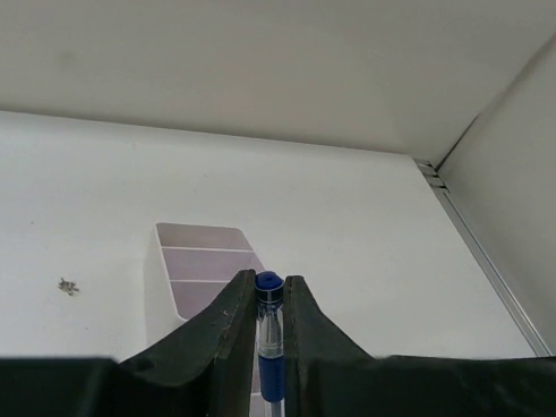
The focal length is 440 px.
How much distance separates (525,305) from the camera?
748mm

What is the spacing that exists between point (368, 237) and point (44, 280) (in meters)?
0.434

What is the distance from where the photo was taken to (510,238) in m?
0.795

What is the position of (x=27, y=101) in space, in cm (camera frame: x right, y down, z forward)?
(-31.3, -13.4, 56.3)

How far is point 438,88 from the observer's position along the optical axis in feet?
2.485

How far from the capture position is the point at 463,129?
86.8cm

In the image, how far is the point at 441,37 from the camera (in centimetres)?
67.2

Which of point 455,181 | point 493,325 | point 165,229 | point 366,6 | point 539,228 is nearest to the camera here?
point 165,229

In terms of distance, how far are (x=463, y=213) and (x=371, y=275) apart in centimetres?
35.0

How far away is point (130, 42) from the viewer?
54.4 centimetres

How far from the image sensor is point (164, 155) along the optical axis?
615 mm

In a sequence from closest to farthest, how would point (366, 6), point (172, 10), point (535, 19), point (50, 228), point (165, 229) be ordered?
point (165, 229), point (50, 228), point (172, 10), point (366, 6), point (535, 19)

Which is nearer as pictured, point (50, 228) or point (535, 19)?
point (50, 228)

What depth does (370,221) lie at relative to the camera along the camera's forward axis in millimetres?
689

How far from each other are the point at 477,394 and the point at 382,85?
731 mm

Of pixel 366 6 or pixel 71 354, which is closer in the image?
pixel 71 354

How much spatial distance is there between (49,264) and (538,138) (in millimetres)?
767

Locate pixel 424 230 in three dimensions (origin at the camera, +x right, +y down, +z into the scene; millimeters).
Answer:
(243, 37, 729)

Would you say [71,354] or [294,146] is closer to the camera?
[71,354]

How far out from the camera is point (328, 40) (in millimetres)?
620

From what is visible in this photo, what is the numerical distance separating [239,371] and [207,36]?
21.10 inches

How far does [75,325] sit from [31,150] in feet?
0.791

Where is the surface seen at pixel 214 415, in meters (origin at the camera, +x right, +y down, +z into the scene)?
(-0.010, 0.033, 0.068)
